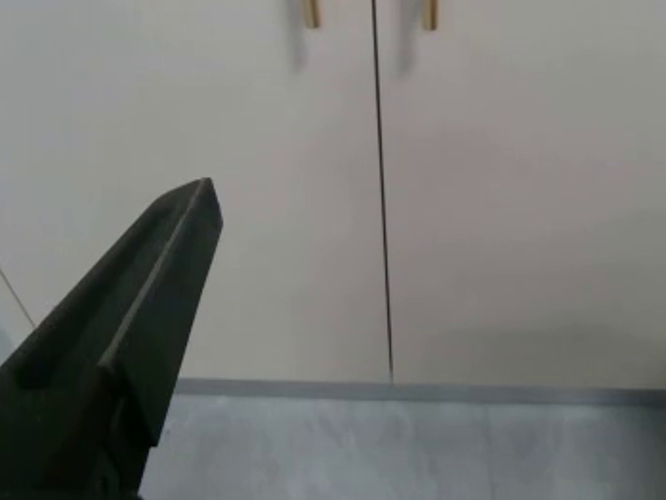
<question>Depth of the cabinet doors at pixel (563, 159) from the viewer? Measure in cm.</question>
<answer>Roughly 47.1 centimeters</answer>
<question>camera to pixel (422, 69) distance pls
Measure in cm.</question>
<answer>Roughly 43.0 centimeters</answer>
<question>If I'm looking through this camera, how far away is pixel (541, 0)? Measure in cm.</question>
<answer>Roughly 38.7 centimeters</answer>
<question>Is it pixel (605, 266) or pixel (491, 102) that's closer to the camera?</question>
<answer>Pixel (491, 102)</answer>
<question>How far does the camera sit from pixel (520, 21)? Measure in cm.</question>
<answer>Roughly 39.8 centimeters</answer>
